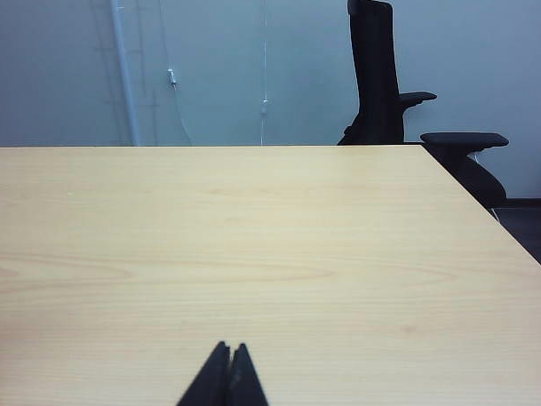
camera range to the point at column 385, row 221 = 0.48 m
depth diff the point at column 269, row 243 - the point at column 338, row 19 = -1.23 m
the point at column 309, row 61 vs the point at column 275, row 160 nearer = the point at column 275, row 160
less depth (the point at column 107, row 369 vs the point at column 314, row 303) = the point at column 107, row 369
